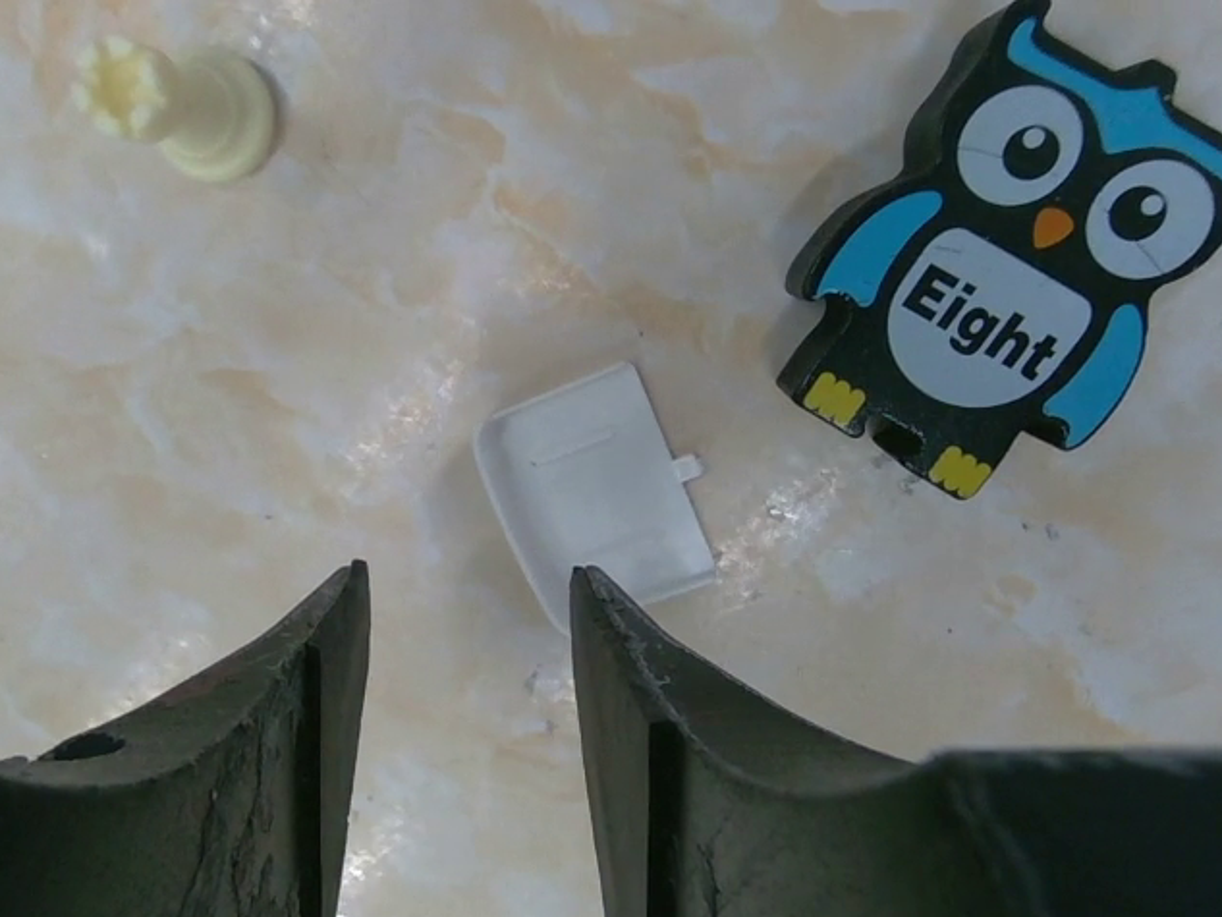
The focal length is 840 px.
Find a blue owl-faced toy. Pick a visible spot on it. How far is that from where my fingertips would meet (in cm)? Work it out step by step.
Where the fingertips would meet: pixel (468, 584), depth ≈ 14.9 cm
Blue owl-faced toy: pixel (1066, 197), depth ≈ 12.8 cm
Forward = object depth - fingertip depth = 12.8 - 14.9 = -2.1 cm
Right of the fingertips ≈ 9.4 cm
Down from the fingertips ≈ -6.3 cm
Straight-line distance = sqrt(forward^2 + right^2 + down^2) = sqrt((-2.1)^2 + 9.4^2 + (-6.3)^2) = 11.5 cm
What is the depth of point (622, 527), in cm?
17.2
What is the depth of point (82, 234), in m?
0.17
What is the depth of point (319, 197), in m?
0.17
